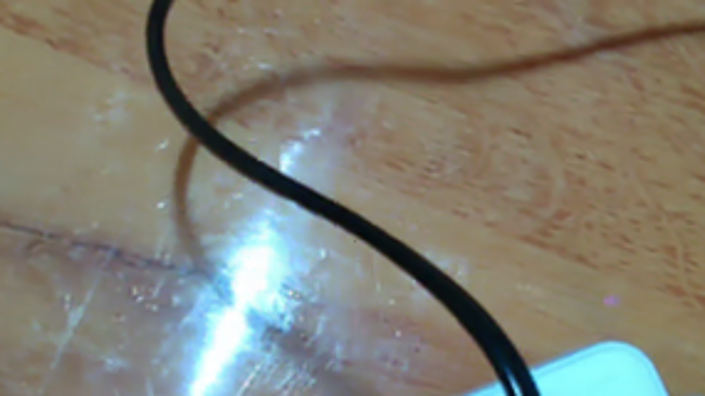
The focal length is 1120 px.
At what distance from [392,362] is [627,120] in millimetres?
83

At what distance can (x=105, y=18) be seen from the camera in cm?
27.4

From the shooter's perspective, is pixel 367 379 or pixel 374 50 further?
pixel 374 50

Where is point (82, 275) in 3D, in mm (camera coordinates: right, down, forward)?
(-63, 18, 257)

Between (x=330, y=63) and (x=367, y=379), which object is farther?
(x=330, y=63)

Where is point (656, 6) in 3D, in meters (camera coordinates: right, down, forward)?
(0.075, -0.047, 0.288)

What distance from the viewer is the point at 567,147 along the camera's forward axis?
0.906 ft

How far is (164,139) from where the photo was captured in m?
0.267

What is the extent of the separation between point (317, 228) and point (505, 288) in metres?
0.046

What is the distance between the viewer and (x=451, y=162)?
10.72 inches

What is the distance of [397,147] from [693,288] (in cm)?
7.7

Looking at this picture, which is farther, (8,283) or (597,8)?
(597,8)

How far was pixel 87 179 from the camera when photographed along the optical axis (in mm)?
263

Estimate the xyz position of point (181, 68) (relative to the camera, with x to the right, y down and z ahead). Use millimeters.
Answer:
(-41, -31, 272)

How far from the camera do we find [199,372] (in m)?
0.253

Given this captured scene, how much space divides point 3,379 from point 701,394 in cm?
16.0

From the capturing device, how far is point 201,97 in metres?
0.271

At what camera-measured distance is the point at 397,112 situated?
10.81 inches

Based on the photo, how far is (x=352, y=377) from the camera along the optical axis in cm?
25.6

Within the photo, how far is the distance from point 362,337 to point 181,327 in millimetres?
42

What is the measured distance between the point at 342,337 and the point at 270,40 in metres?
0.075
